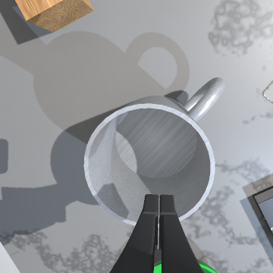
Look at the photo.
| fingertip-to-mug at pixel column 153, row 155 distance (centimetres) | 11.6 |
